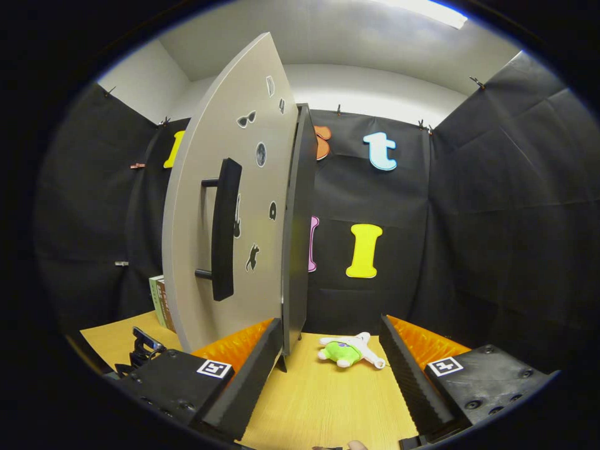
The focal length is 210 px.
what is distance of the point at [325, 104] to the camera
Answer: 45.9 in
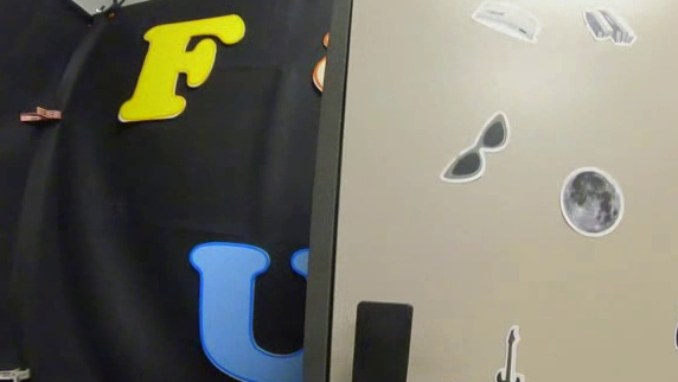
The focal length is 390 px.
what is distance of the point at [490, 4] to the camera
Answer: 9.9 in
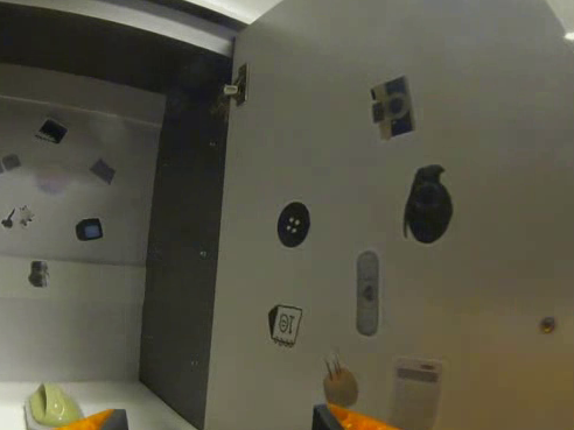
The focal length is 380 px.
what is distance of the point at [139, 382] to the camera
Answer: 21.7 in
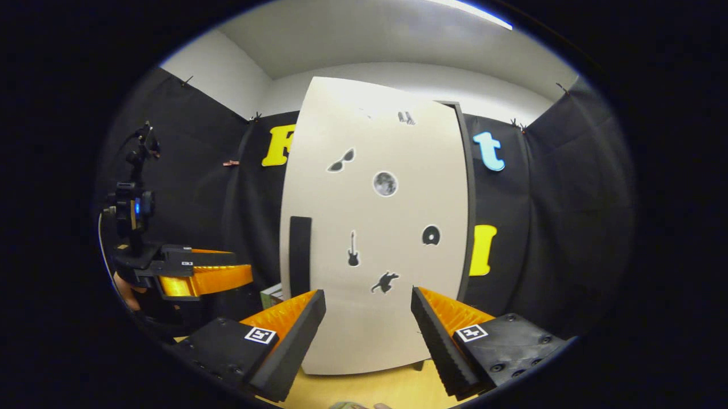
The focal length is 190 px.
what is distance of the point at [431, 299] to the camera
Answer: 4.6 in
